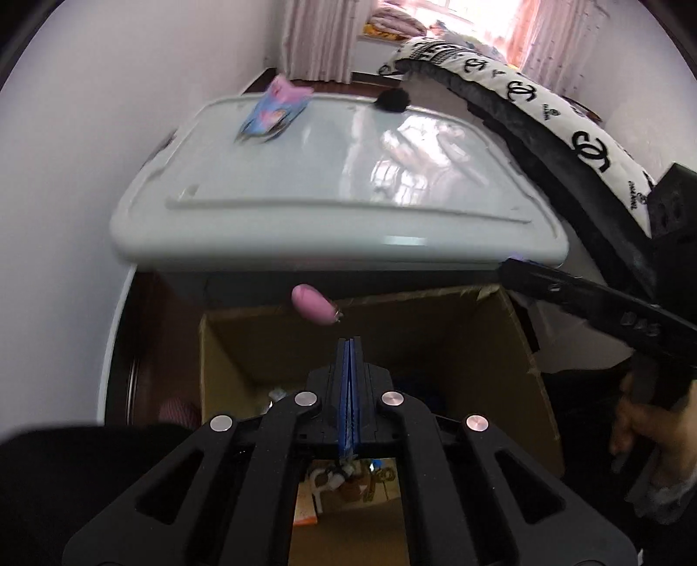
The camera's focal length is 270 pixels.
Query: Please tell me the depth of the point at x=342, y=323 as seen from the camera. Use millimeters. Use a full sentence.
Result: The camera sees the point at x=342, y=323 at a depth of 297 millimeters.
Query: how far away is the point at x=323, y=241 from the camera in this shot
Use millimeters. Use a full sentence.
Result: The camera is separated from the point at x=323, y=241 by 237 millimeters.
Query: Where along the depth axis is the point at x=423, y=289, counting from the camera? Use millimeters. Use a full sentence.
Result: Measured from the camera, the point at x=423, y=289 is 304 millimeters away.
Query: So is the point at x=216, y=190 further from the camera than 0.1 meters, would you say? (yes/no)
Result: yes
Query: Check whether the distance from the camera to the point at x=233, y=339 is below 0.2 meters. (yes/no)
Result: no
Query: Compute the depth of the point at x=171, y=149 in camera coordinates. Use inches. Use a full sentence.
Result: Seen from the camera, the point at x=171, y=149 lies at a depth of 11.6 inches.
